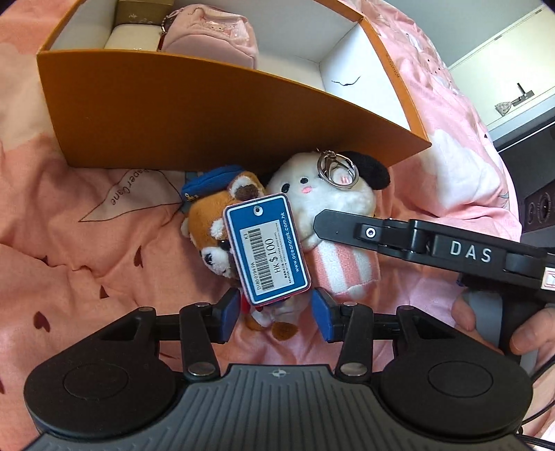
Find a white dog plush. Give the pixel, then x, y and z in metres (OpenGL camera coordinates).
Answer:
[332, 197], at (0.036, 0.022, -0.167)

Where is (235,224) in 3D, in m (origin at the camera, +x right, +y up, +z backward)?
(-0.024, 0.004, -0.146)

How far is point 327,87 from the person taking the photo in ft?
1.073

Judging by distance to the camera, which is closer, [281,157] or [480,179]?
[281,157]

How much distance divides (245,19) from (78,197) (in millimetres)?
235

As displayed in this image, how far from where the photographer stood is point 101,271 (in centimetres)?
15.2

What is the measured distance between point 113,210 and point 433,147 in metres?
0.350

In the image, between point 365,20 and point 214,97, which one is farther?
point 365,20

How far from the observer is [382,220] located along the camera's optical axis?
140mm

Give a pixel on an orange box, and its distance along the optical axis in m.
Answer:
(194, 115), 0.137 m

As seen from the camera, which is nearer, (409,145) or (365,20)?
(409,145)

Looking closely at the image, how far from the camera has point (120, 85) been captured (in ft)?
0.322

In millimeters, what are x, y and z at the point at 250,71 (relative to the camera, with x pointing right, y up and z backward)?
(-14, 79, -111)

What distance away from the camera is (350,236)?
0.153 meters

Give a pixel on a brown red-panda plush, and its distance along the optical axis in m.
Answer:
[215, 222], 0.155 m

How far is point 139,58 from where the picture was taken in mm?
86

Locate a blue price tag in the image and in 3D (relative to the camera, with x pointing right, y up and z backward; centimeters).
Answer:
(267,246), at (-0.6, -0.9, -15.0)

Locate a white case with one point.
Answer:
(131,37)

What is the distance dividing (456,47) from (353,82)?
2.533 metres

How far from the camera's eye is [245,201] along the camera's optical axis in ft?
0.487

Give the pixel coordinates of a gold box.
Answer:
(144, 13)

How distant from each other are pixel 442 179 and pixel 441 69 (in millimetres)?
999

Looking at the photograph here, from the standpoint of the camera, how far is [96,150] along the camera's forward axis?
0.472 ft
